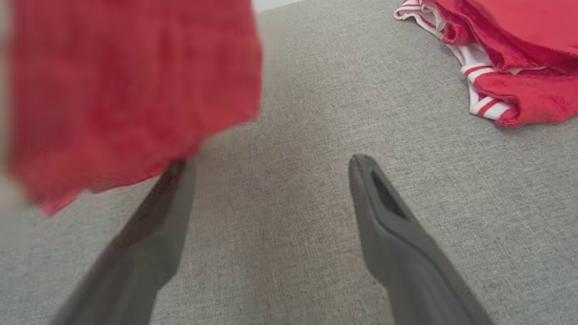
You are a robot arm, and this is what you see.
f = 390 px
> Pixel <418, 18> — depth? Tell me briefly.
About 30.6 centimetres from the camera.
> Less than 40 centimetres between the lens and pixel <31, 267>? Reply YES or NO.
YES
> So how far away from us is pixel <64, 226> in this picture? Tell me briefly.
It's roughly 22.4 centimetres from the lens.
> How much depth separates pixel <318, 200> from pixel <288, 56>? Tell me briefly.
Around 11.4 centimetres deeper.
